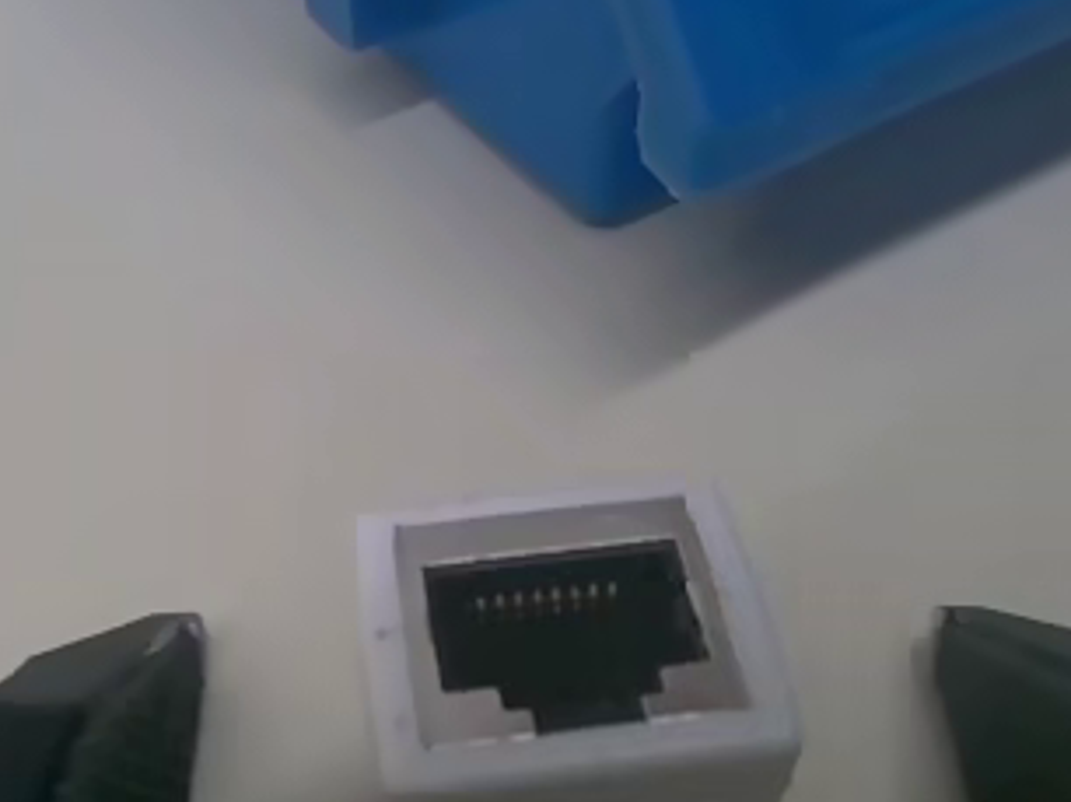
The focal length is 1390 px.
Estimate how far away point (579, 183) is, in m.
0.135
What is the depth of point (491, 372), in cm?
12.8
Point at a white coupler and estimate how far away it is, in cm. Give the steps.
Pixel: (575, 740)
Endpoints: (382, 790), (800, 747)
Size in the image = sqrt((800 - 382)**2 + (790 - 747)**2) = 420 px
Actual size ~ 2.3 cm
Distance from the camera = focal length * actual size / size in the image = 1390 * 2.3 / 420 = 7.6 cm
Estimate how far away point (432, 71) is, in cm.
14.6
